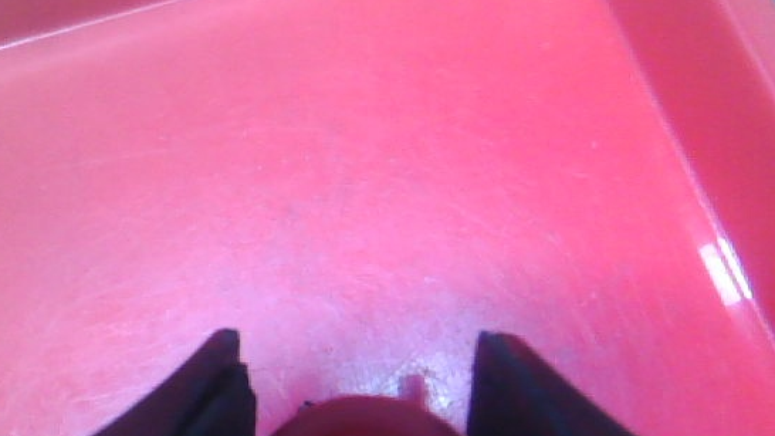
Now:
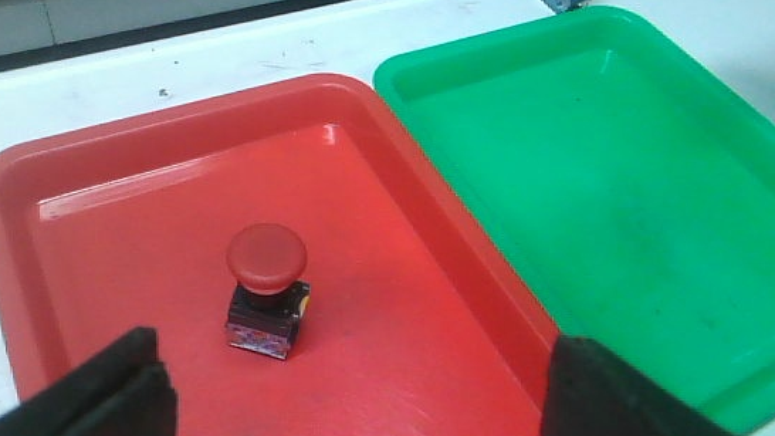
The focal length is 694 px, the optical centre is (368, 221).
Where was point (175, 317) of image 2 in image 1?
hidden
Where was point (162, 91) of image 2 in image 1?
out of view
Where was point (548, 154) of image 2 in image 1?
out of view
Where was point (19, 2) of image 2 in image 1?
out of view
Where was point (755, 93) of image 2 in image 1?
out of view
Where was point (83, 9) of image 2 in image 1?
out of view
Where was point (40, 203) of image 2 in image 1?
out of view
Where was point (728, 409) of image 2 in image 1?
out of view
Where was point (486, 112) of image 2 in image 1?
out of view
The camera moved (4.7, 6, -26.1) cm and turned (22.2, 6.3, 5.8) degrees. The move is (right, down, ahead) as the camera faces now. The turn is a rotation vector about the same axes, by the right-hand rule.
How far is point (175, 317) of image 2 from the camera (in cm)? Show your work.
In image 1: hidden, so can't triangulate
Estimated depth ~ 38.9 cm
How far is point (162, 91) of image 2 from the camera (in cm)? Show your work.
In image 1: out of view, so can't triangulate
Estimated depth ~ 50.9 cm
